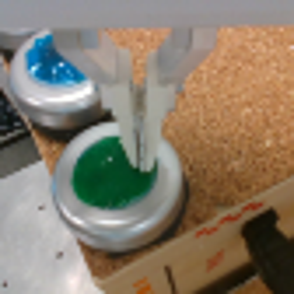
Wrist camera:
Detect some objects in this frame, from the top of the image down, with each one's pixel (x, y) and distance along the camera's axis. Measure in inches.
blue push button: [43, 61]; 8.3 in
wooden board: [232, 124]; 9.0 in
green push button: [103, 176]; 6.8 in
white metal plate: [40, 253]; 25.1 in
wooden board: [197, 260]; 11.0 in

